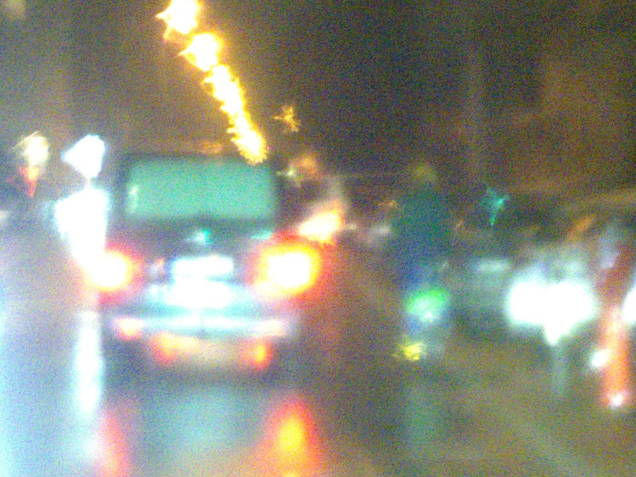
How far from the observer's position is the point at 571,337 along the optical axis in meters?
13.7

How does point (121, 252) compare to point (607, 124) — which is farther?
point (607, 124)

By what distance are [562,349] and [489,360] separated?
263 cm

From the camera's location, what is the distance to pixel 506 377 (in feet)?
47.9

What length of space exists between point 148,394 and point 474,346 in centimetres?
284

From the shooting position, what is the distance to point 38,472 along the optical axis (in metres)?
9.66

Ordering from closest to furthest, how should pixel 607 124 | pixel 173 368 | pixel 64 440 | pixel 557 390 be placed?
1. pixel 64 440
2. pixel 557 390
3. pixel 173 368
4. pixel 607 124

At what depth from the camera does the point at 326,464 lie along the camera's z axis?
10.1m

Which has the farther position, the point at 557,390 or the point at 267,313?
the point at 267,313

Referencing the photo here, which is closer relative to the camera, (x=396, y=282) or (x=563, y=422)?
(x=563, y=422)

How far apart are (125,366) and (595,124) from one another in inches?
1330

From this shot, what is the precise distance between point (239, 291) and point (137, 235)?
3.24 feet

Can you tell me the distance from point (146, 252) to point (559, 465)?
724 centimetres

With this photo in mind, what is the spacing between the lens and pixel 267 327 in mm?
16563

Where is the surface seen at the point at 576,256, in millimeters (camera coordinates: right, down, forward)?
(2208, 154, 16573)

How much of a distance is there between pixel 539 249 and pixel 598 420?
504cm

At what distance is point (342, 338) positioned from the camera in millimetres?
16640

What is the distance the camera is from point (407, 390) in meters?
16.9

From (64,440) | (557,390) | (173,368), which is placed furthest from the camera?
(173,368)

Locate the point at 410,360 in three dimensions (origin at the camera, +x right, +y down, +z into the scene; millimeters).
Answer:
(796, 1042, 16713)

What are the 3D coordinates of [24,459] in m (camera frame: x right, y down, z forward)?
(-1.54, 1.15, 10.11)

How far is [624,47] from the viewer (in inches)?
1675

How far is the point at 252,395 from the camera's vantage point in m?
16.6
